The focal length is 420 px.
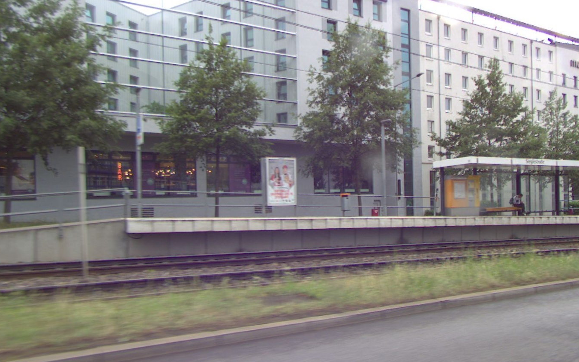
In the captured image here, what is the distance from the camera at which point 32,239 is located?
1166cm

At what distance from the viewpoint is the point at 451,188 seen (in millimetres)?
20987

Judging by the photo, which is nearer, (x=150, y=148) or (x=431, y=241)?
(x=431, y=241)

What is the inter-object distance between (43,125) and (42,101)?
118 centimetres

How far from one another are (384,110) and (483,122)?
1775 centimetres

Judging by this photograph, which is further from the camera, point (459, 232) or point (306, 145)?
point (306, 145)

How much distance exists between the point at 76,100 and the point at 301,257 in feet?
64.2

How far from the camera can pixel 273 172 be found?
55.8ft

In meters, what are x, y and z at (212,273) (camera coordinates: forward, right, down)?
(8.85, -1.62, 1.87)

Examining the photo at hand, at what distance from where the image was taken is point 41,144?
2138 centimetres

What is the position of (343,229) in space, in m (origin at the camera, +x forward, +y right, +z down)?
(16.44, 2.13, 1.83)

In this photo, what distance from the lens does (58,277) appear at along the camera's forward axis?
8.89 metres

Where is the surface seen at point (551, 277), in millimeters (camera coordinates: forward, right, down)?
(7570, 4813, 1703)

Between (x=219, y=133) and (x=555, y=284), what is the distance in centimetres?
2225

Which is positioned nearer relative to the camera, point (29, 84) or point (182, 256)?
point (182, 256)

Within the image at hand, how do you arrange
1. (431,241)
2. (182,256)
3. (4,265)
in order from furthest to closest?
(431,241), (182,256), (4,265)

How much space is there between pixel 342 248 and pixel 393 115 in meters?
23.0

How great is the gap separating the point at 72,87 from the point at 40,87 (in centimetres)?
225

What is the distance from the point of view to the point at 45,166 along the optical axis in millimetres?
30738

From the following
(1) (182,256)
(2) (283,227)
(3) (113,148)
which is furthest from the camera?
(3) (113,148)

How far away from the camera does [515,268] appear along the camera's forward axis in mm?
7816

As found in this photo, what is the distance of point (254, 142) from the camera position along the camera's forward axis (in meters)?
27.8

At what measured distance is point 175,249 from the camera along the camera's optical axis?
13.4 m
